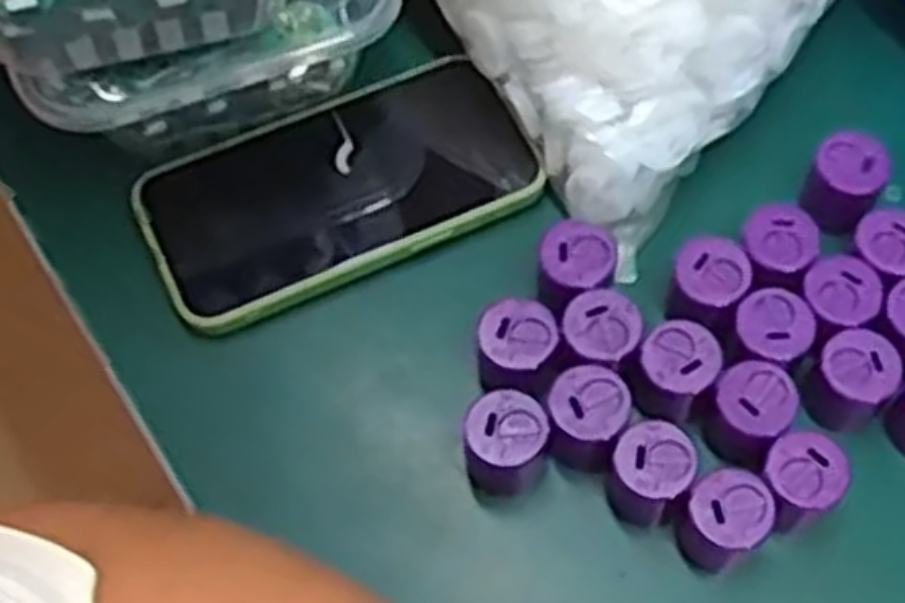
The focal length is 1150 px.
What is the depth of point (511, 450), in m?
0.39
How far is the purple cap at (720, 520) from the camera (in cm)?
39.5
